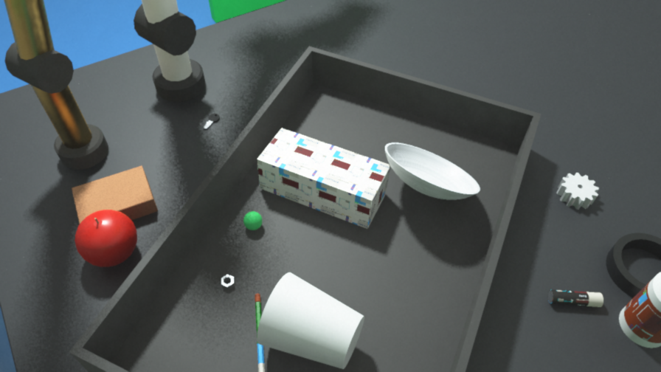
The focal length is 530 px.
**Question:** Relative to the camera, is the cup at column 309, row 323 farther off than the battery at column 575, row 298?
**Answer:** no

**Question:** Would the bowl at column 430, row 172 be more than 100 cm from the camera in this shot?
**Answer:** no

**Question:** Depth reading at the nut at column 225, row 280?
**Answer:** 70.9 cm

